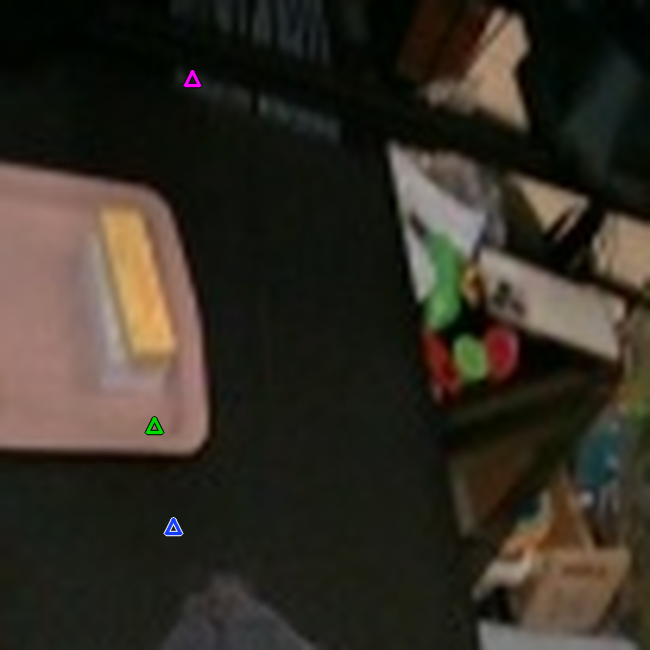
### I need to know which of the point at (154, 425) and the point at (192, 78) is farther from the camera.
The point at (192, 78)

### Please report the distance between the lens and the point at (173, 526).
Approx. 0.496 meters

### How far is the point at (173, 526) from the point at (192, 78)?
Approx. 0.287 meters

